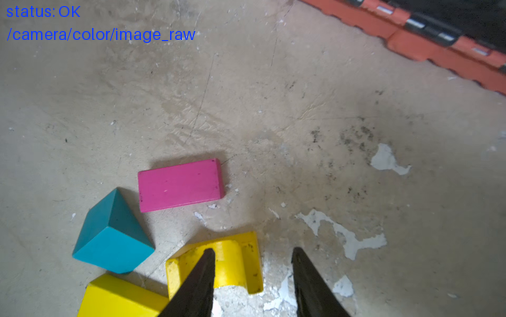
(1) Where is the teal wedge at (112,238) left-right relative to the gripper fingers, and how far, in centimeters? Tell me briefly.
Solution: Close to 9 cm to the left.
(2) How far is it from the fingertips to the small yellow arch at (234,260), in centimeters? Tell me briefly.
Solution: approx 3 cm
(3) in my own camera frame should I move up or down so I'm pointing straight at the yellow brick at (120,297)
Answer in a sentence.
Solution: Shift down, then it points at the yellow brick at (120,297).
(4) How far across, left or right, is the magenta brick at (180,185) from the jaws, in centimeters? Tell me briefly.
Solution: About 5 cm to the left, I think.
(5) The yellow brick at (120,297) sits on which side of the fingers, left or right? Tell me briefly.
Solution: left
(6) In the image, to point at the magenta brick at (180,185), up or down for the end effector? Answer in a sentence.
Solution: The gripper should go up.
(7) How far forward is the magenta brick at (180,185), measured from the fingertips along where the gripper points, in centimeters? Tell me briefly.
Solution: Estimated 5 cm.
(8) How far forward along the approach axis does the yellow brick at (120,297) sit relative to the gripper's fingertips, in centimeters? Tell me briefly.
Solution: Around 1 cm forward.
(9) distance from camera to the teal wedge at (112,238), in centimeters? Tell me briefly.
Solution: 12 cm.
